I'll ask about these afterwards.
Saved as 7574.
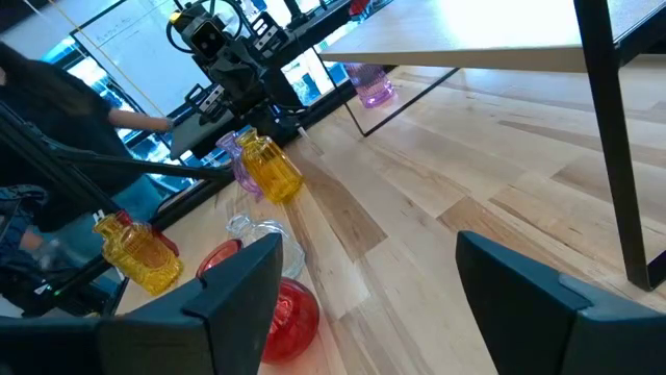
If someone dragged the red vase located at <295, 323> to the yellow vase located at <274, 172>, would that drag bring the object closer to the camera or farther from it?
farther
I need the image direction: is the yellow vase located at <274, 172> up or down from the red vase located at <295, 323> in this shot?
up
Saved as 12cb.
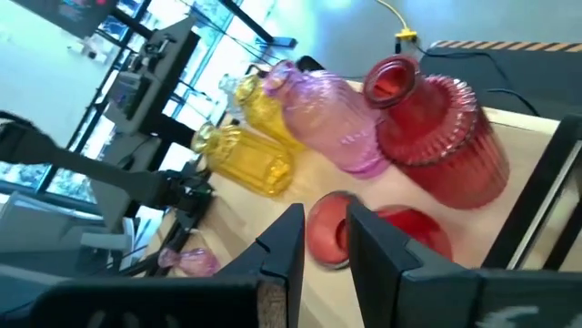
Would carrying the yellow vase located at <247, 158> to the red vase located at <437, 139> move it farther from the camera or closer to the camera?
closer
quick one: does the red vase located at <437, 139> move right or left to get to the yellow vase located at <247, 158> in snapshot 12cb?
left
